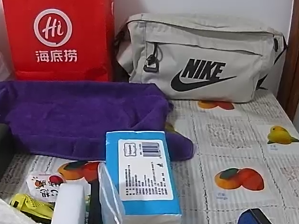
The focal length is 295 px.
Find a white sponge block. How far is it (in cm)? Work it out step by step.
Pixel: (67, 221)
Edge pixels: (52, 218), (86, 221)
Size in the image = √((86 - 52)² + (221 - 218)²) = 34 px
Actual size ≈ 3.7 cm
Distance from the camera = focal length · actual size / size in the image = 295 · 3.7 / 34 = 32.1 cm
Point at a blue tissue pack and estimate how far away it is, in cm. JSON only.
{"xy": [140, 176], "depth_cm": 36.4}
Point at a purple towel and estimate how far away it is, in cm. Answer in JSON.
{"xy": [77, 117], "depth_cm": 58.2}
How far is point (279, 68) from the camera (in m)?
0.730
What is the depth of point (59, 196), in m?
0.327
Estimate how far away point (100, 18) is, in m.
0.578
